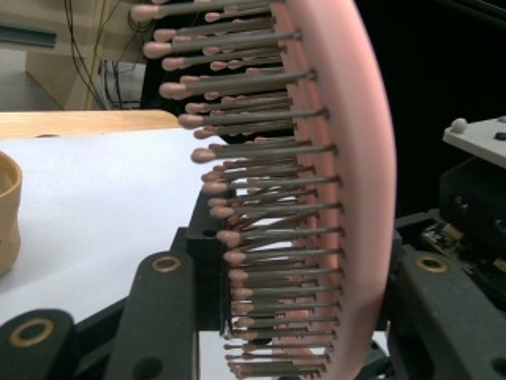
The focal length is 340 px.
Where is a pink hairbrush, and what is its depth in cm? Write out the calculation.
Location: (307, 211)
Edges: (210, 201), (393, 150)
Apparent span = sqrt((393 - 210)**2 + (201 - 150)**2) = 190 px
True span ~ 4.3 cm
Distance from the camera = focal length * true span / apparent span = 340 * 4.3 / 190 = 7.7 cm
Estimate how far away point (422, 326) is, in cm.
6.2
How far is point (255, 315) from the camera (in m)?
0.088
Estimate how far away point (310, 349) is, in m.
0.090
